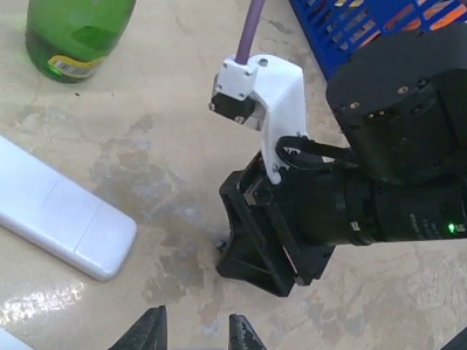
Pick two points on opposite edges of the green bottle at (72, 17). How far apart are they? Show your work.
Real span ≈ 7.2 cm
Opposite edges: (28, 12), (125, 24)
Span in the image = √((125 − 28)² + (24 − 12)²) = 98 px
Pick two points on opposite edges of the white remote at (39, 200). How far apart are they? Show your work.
Real span ≈ 5.2 cm
Opposite edges: (19, 234), (57, 172)
Span in the image = √((57 − 19)² + (234 − 172)²) = 73 px
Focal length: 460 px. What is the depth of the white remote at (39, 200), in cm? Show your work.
Depth = focal length × real span / span in the image = 460 × 5.2 / 73 = 32.8 cm
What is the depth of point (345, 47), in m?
0.561
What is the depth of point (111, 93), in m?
0.399
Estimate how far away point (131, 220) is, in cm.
34.9
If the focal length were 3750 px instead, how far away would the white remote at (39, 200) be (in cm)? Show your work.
Depth = focal length × real span / span in the image = 3750 × 5.2 / 73 = 267.1 cm
